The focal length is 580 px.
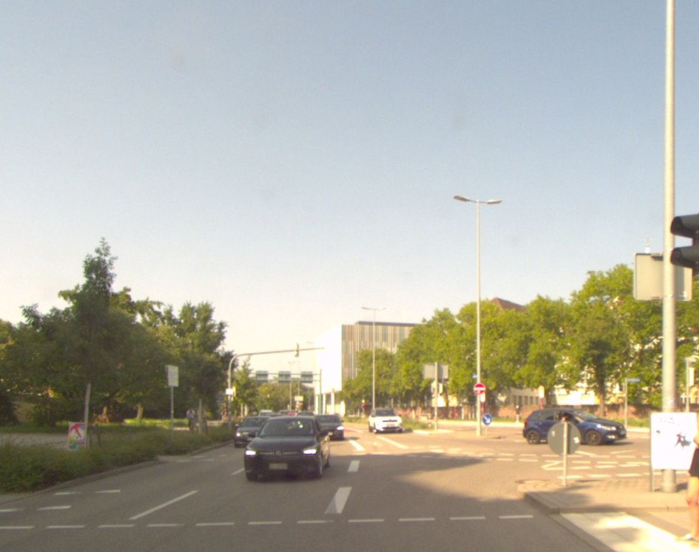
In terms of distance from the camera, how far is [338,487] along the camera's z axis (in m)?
11.8

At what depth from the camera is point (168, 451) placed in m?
20.5

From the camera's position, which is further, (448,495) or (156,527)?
(448,495)

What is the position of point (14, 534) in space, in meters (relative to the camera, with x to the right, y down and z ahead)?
(-4.80, 3.66, 7.82)

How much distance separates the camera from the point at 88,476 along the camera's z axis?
13153mm

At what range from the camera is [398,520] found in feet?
25.9

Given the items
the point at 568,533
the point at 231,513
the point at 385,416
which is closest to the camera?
the point at 568,533

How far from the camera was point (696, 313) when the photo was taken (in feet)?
195

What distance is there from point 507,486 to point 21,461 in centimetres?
1005

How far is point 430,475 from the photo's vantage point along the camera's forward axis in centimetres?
1328

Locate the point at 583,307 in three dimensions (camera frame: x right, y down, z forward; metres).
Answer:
(28.46, 3.89, 69.90)

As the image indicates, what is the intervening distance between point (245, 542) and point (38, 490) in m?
7.10

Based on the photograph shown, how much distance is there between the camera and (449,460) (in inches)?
668

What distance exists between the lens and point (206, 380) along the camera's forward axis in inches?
1045

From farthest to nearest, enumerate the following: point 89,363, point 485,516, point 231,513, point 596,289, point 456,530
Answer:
point 596,289
point 89,363
point 231,513
point 485,516
point 456,530

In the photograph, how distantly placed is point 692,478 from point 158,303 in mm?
53192

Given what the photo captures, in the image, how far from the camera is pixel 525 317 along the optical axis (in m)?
76.7

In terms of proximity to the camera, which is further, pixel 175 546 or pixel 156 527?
pixel 156 527

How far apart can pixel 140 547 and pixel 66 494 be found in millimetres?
6114

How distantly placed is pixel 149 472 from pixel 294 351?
21.4m

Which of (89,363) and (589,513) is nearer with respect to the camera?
(589,513)

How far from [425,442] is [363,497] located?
1750 centimetres

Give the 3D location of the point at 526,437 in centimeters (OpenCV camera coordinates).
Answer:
(718, 642, 2214)
